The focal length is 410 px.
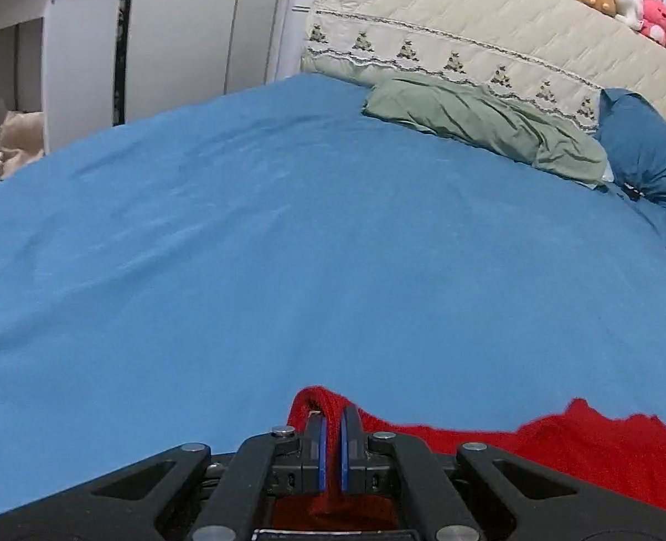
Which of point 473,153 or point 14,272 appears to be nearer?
point 14,272

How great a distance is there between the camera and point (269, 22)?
1243mm

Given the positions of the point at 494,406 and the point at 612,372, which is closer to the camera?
the point at 494,406

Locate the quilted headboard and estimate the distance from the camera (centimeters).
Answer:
(507,56), 109.5 centimeters

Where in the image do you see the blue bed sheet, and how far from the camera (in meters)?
(285, 250), 0.325 meters

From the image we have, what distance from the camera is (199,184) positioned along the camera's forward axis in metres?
0.402

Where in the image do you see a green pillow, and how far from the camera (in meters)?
(479, 117), 0.878 meters

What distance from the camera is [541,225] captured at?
514 millimetres

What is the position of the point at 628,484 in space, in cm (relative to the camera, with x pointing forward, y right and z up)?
(16.9, 17.7, -12.0)

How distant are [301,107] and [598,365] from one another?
2.363 ft

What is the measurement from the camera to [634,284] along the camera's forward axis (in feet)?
1.405

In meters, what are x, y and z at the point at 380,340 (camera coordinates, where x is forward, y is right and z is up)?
(0.253, 0.030, -0.044)

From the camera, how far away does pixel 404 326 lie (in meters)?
0.269

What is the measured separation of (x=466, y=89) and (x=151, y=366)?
1053 mm

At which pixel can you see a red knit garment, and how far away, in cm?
[618,460], 18.4 cm

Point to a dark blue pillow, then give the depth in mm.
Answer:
[645,145], 939 mm

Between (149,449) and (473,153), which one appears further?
(473,153)

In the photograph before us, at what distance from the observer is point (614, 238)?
56.2 cm

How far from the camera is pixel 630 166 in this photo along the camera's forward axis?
38.00 inches

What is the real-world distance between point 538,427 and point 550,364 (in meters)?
0.073

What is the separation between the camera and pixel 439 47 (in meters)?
1.141

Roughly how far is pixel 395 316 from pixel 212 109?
1.842 feet
